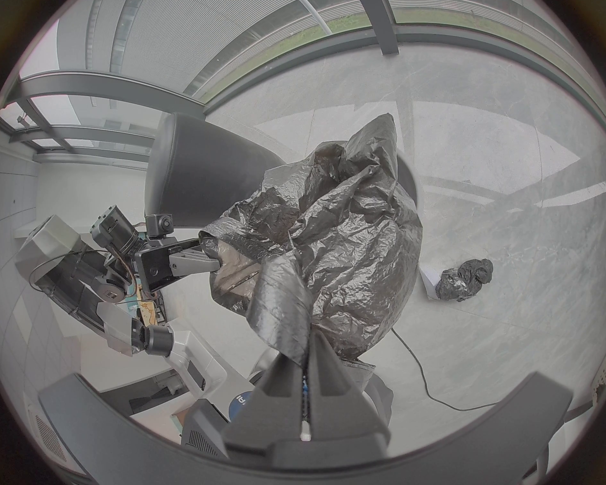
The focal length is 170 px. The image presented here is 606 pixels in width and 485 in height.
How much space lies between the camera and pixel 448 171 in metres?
0.34

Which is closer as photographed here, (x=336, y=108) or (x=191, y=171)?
(x=191, y=171)

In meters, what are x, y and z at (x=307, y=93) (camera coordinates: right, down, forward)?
(0.021, -0.624, 0.557)

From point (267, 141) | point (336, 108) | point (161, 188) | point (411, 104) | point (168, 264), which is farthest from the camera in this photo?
point (267, 141)

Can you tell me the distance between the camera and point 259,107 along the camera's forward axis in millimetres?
721

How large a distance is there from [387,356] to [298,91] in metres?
1.08

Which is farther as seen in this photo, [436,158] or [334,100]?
[334,100]

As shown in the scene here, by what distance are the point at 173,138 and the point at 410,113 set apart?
24.65 inches

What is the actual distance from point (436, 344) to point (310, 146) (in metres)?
0.78

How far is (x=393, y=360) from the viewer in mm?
423

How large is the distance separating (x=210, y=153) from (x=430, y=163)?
0.56m

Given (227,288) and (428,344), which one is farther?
(428,344)

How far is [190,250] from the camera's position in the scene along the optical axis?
0.19 meters

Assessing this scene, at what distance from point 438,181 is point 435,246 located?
17.6 centimetres

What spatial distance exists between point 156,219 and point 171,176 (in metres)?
0.16

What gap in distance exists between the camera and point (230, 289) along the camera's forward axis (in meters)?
0.19

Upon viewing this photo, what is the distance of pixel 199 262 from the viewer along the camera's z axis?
0.17m

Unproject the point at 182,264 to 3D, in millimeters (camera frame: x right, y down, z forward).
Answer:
(-141, 25, 168)

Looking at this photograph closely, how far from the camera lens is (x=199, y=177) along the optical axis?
0.31 metres

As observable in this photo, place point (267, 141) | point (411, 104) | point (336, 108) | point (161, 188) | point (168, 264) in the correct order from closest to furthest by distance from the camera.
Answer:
point (168, 264) → point (161, 188) → point (411, 104) → point (336, 108) → point (267, 141)

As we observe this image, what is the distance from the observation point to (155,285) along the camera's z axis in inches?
6.09

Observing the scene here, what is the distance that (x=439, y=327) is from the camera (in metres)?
0.36

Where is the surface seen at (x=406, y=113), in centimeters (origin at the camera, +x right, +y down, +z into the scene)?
(31.3, -39.1, 37.5)
